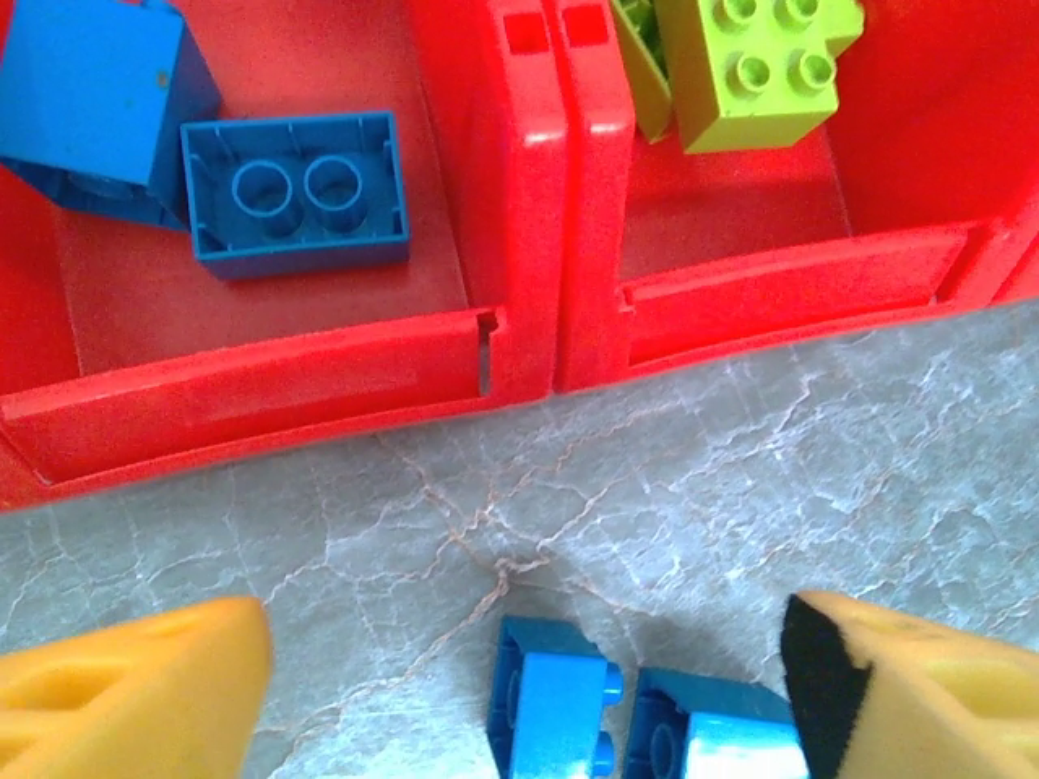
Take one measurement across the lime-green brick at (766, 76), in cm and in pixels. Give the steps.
True size ≈ 3.8 cm
Endpoints: (669, 76), (835, 76)
Size in pixels = 835 − 669 = 166 px
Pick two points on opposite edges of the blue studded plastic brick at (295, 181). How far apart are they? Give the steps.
True size ≈ 3.5 cm
Endpoints: (289, 118), (304, 272)
Size in pixels = √((304 − 289)² + (272 − 118)²) = 155 px
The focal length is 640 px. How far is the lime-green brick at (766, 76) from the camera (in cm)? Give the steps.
Distance = focal length × true size ÷ size in pixels = 640 × 3.8 ÷ 166 = 14.7 cm
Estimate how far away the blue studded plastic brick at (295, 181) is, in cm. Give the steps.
Distance = focal length × true size ÷ size in pixels = 640 × 3.5 ÷ 155 = 14.5 cm
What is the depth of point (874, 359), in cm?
19.7
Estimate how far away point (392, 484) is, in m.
0.168
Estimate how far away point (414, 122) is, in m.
0.175
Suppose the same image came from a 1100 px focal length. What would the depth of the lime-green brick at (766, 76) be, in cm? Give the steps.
Distance = focal length × true size ÷ size in pixels = 1100 × 3.8 ÷ 166 = 25.2 cm
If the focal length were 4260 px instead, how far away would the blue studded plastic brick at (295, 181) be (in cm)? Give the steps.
Distance = focal length × true size ÷ size in pixels = 4260 × 3.5 ÷ 155 = 96.2 cm
